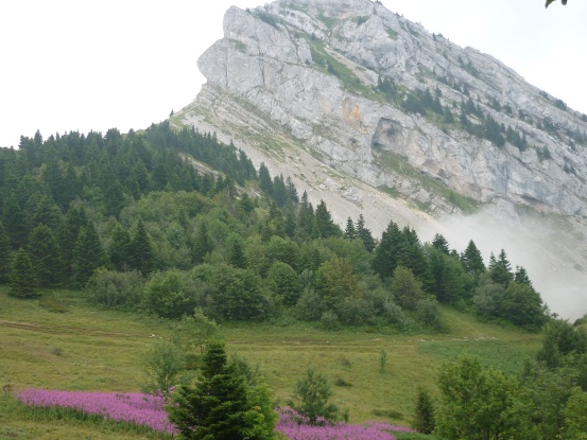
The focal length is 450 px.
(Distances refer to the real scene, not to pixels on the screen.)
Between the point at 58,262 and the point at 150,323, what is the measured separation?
23277 mm

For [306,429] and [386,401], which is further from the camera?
[386,401]

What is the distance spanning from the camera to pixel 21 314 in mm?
58156

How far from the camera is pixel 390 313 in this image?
7714 cm

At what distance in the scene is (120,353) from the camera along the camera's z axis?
4704 centimetres

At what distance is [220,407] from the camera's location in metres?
14.8

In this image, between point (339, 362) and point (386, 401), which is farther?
point (339, 362)

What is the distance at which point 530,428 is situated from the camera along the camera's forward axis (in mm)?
24332

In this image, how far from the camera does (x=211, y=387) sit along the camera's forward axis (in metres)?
15.5

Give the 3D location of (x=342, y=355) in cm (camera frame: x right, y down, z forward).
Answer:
(613, 1711, 5604)

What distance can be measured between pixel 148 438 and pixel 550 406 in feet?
72.6

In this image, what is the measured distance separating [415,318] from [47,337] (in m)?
58.1

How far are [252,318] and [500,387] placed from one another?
50.7 meters

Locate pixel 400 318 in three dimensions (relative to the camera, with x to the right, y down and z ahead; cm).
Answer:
(1826, 1690, 7640)

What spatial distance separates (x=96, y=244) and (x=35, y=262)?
994 cm

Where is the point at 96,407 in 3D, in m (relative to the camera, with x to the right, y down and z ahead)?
(-11.97, 11.41, 26.73)

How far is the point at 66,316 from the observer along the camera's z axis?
60597 millimetres

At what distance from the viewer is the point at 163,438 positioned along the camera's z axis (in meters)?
24.9

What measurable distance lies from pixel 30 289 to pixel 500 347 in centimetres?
7193

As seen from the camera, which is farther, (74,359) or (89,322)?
(89,322)

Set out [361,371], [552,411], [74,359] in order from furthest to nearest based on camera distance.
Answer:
[361,371]
[74,359]
[552,411]

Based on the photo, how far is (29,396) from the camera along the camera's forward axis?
88.9 ft

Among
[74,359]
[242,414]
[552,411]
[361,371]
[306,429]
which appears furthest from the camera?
[361,371]
